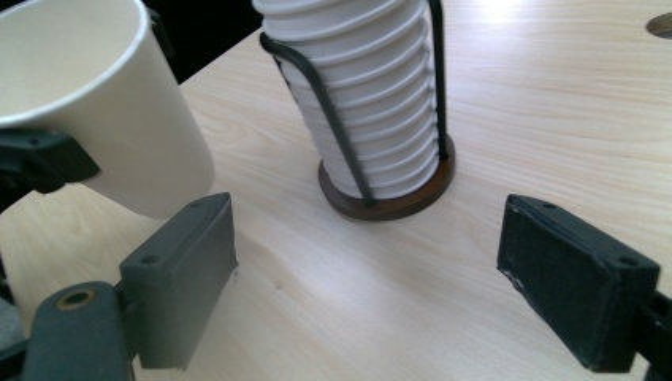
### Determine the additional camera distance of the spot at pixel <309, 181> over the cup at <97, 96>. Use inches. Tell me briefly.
Roughly 6.1 inches farther from the camera.

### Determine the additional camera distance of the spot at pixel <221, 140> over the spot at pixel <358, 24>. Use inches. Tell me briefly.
Roughly 9.0 inches farther from the camera.

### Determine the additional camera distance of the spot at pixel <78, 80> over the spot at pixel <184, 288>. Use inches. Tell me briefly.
Roughly 4.9 inches farther from the camera.

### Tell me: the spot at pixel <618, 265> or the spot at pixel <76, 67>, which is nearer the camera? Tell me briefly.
The closer one is the spot at pixel <618, 265>.

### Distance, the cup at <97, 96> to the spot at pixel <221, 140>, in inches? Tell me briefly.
approx 9.8 inches

